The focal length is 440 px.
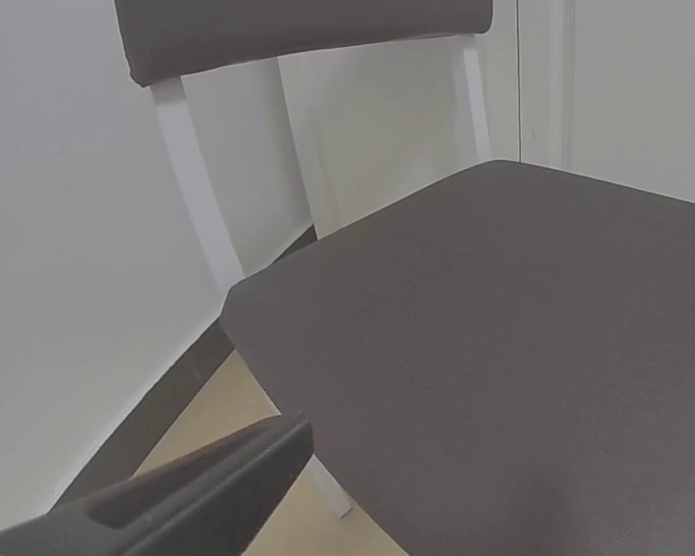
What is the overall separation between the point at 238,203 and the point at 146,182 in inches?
9.12

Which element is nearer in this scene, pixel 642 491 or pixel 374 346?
pixel 642 491

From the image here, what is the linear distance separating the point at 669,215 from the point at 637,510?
0.283 metres

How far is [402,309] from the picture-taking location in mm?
300

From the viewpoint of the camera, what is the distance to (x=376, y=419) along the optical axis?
0.765 ft

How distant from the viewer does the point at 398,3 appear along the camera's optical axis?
1.196ft

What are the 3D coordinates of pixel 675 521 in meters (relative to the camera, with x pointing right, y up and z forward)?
(0.126, -0.111, 0.138)

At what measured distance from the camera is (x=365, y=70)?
617 mm

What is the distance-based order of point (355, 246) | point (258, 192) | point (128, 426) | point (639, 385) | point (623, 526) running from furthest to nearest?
point (258, 192) > point (128, 426) > point (355, 246) > point (639, 385) > point (623, 526)

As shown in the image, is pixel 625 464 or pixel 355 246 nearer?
pixel 625 464

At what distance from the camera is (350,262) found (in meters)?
0.365

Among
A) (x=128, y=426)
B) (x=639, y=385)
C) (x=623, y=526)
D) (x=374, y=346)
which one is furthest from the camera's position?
(x=128, y=426)

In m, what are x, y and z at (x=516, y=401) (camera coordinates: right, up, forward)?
(0.084, -0.067, 0.215)

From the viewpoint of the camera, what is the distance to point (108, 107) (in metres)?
0.670

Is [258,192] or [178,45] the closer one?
[178,45]

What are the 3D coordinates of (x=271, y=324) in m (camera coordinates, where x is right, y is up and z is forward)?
(-0.055, -0.033, 0.328)

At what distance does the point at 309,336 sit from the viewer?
0.997ft

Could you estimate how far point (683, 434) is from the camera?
16.5cm

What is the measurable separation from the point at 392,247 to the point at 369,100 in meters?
0.366

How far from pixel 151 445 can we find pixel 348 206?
574 mm

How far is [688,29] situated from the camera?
364 millimetres

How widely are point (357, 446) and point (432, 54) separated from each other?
1.716ft

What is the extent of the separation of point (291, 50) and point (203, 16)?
8.5 centimetres
